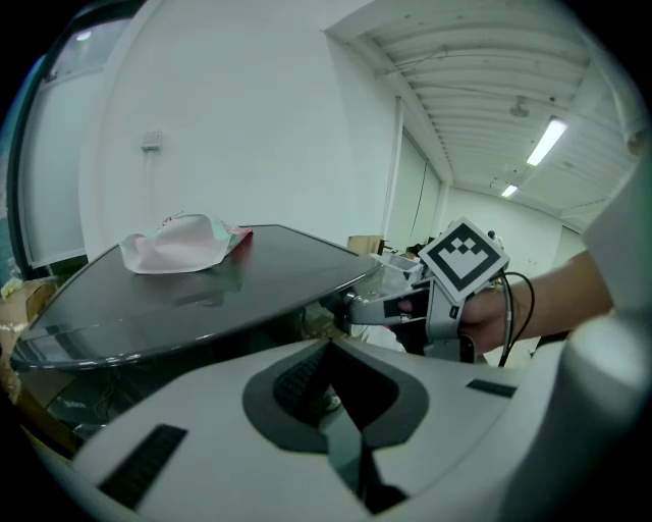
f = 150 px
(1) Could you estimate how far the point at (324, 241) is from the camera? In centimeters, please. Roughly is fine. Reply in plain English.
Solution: Estimated at 40 cm.
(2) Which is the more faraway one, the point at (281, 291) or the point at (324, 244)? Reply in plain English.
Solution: That would be the point at (324, 244).
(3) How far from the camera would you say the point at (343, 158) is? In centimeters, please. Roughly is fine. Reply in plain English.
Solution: 101 cm or so.
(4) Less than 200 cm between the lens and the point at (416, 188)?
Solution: no
